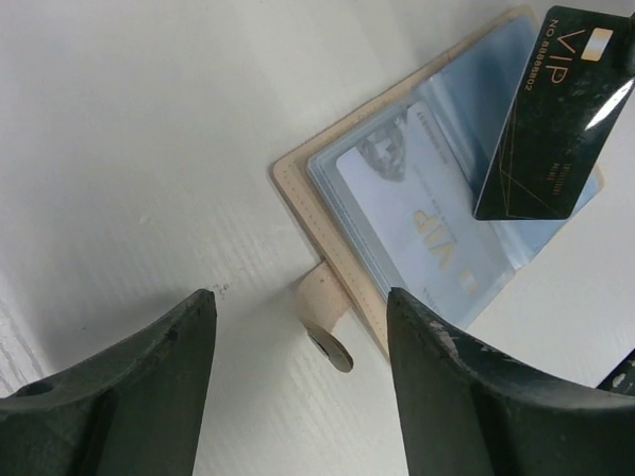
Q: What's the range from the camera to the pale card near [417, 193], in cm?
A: 18.8
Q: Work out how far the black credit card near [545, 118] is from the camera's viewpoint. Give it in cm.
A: 18.5
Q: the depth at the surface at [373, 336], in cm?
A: 18.4
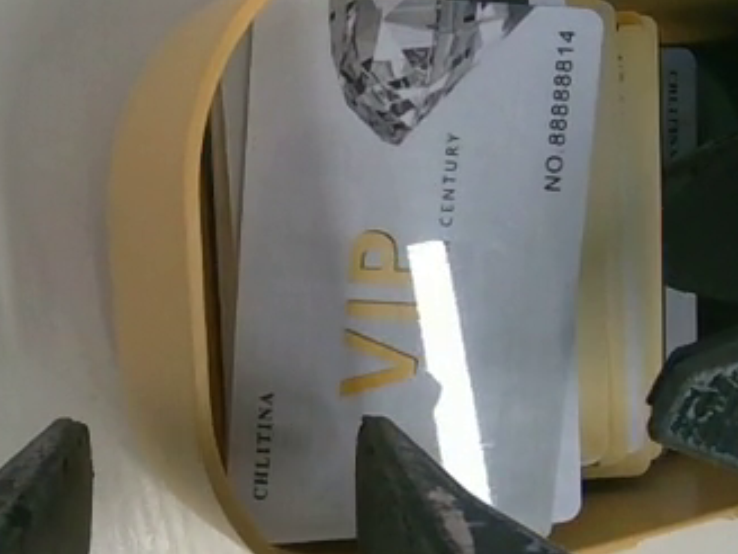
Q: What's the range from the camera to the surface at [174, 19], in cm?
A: 16.7
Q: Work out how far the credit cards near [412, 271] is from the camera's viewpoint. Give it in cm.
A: 15.4
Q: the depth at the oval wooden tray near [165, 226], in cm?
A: 12.8
